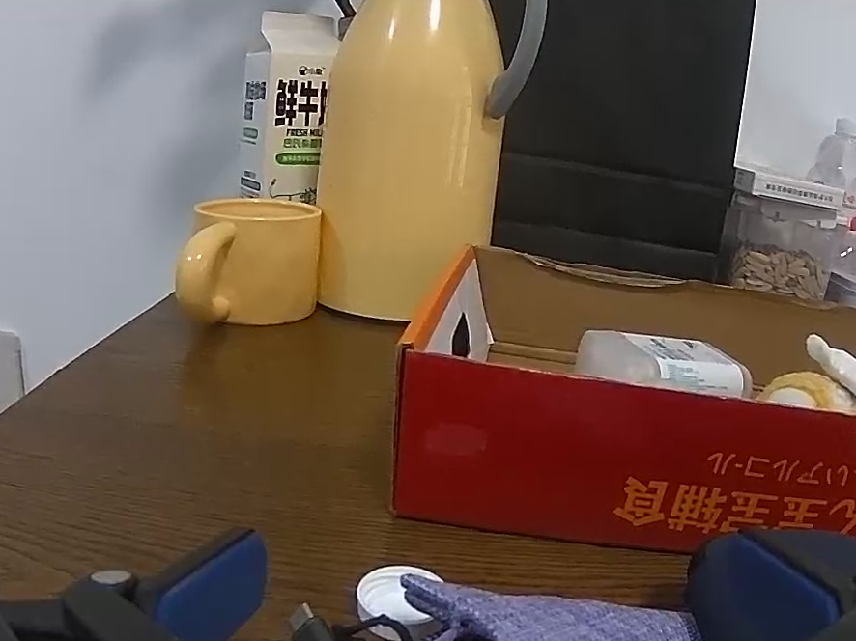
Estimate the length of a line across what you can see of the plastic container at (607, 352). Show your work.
True span ≈ 9.8 cm
Edges: (578, 350), (749, 373)
Span in the image = √((749 − 578)² + (373 − 350)²) = 173 px
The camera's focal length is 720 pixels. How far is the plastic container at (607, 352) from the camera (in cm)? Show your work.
Depth = focal length × true span ÷ span in the image = 720 × 9.8 ÷ 173 = 40.8 cm
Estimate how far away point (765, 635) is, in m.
0.117
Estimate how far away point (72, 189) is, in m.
0.750
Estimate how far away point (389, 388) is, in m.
0.415
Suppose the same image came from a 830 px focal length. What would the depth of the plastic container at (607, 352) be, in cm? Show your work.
Depth = focal length × true span ÷ span in the image = 830 × 9.8 ÷ 173 = 47.0 cm
